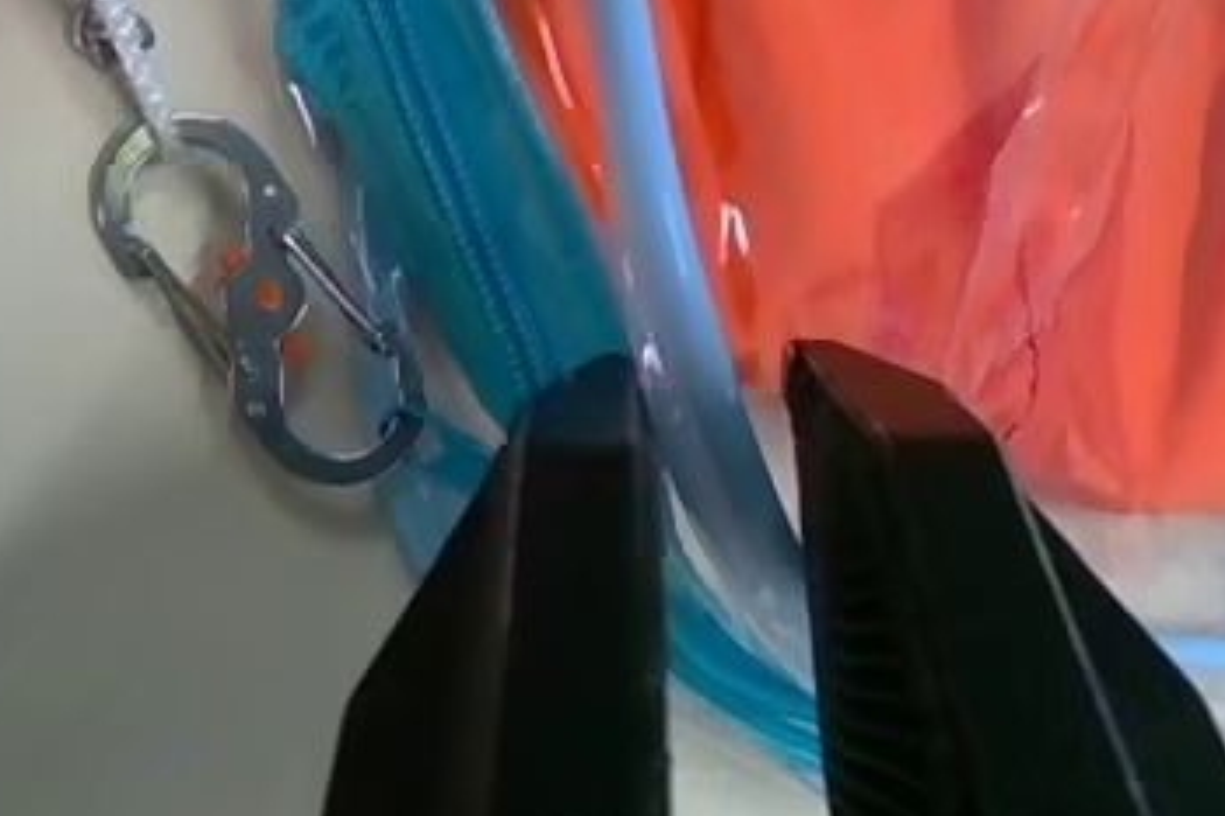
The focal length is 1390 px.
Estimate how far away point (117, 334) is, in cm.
10.7
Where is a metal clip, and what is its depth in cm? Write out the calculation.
Pixel: (243, 337)
Edges: (193, 345), (317, 253)
Size in pixels = sqrt((317 - 193)^2 + (345 - 253)^2) = 154 px
Actual size ≈ 1.3 cm
Depth = focal length * actual size / size in pixels = 1390 * 1.3 / 154 = 11.7 cm
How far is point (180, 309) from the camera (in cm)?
11.1
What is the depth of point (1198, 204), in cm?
17.4
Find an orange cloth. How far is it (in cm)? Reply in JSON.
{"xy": [1027, 57], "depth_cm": 15.7}
